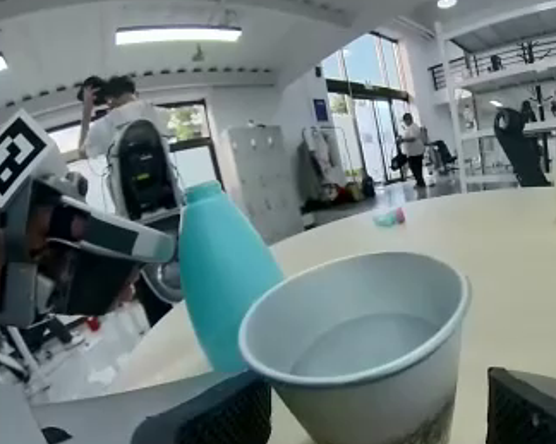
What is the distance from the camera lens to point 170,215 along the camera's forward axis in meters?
1.312

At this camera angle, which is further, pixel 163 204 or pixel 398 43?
pixel 398 43

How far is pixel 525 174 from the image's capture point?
3.119 feet

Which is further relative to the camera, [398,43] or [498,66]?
[398,43]

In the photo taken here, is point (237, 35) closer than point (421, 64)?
Yes

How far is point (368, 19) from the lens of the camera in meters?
2.526

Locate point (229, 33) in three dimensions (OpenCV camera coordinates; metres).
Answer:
(-0.588, -1.835, 2.400)

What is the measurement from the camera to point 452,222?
1.305ft

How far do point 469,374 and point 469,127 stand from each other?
210.1cm

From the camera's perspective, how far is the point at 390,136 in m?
5.619

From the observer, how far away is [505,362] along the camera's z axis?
0.098 metres

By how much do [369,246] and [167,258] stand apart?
12.00 inches

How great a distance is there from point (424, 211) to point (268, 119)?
13.975ft

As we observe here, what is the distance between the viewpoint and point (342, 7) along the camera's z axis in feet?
8.377

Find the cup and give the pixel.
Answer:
[368, 367]

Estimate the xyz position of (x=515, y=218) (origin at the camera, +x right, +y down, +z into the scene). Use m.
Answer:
(0.390, -0.015, 0.313)

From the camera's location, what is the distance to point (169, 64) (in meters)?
3.362

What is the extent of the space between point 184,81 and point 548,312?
14.516 ft
